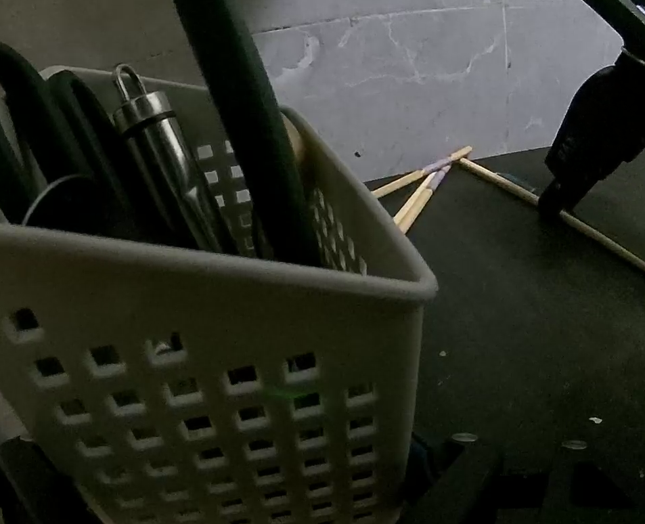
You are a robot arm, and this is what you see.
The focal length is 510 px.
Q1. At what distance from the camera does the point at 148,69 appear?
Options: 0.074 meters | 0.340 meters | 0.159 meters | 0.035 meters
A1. 0.340 meters

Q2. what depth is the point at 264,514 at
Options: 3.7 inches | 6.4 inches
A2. 3.7 inches

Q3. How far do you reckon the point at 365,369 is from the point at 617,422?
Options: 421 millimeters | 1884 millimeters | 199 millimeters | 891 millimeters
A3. 199 millimeters

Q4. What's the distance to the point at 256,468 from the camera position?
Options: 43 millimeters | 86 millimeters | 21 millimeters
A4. 86 millimeters

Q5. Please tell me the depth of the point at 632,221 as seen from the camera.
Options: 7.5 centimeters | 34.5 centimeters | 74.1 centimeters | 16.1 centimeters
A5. 34.5 centimeters

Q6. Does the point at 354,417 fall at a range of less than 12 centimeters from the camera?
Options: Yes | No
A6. Yes

